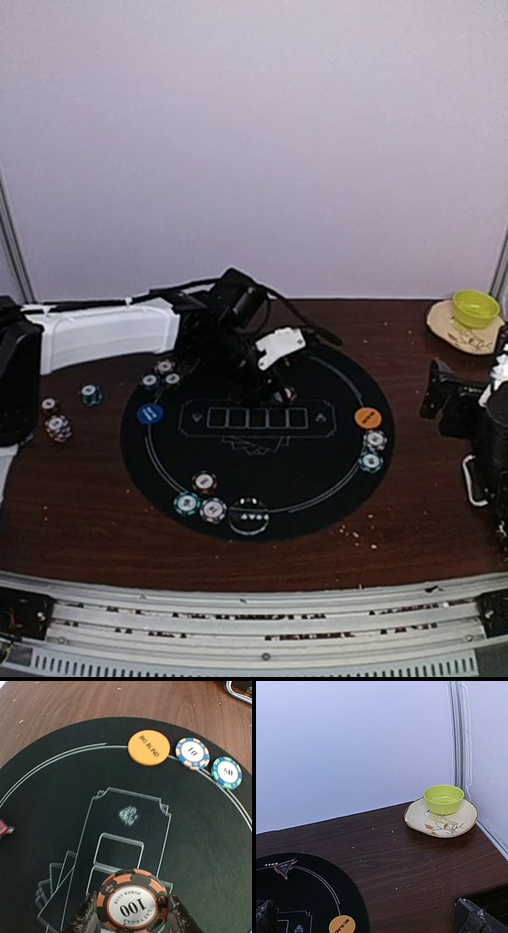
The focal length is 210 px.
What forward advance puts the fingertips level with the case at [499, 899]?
134 millimetres
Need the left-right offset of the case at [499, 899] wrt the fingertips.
234 millimetres right
